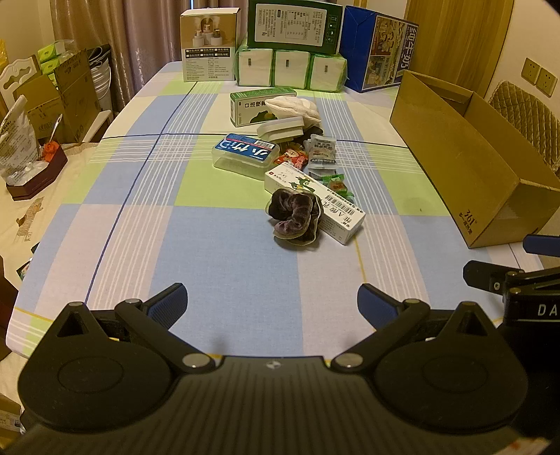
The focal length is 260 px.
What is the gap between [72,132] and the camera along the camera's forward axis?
84.9 centimetres

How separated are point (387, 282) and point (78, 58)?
143.9 centimetres

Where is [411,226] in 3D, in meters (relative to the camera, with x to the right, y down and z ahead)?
(0.182, 0.004, 0.315)

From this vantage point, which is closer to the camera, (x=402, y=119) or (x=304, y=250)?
(x=304, y=250)

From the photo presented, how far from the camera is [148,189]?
326 millimetres

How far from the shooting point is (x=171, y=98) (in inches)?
19.86

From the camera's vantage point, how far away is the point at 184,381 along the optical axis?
0.168 feet

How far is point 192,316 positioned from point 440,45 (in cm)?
103.8

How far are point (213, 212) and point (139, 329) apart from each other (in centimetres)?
24.2

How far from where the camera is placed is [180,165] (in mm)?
362

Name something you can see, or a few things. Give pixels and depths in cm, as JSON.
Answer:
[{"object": "long ointment box", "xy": [333, 203], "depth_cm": 29.3}, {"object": "large carton", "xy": [294, 25], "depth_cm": 44.0}, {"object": "milk carton box", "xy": [381, 52], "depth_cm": 52.4}, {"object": "scrunchie", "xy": [294, 217], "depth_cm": 25.3}, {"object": "sponge", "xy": [281, 129], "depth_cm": 35.8}, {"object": "cloth", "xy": [294, 106], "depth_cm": 36.5}]

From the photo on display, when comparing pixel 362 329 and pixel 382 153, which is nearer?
pixel 362 329

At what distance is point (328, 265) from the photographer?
0.271m

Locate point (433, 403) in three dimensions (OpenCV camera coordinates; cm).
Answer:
(3.5, 3.9, 3.9)

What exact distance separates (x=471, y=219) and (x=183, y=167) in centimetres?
41.8

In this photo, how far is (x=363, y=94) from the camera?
58.3cm

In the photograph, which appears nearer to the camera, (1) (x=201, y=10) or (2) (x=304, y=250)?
(2) (x=304, y=250)

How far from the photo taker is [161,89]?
21.22 inches
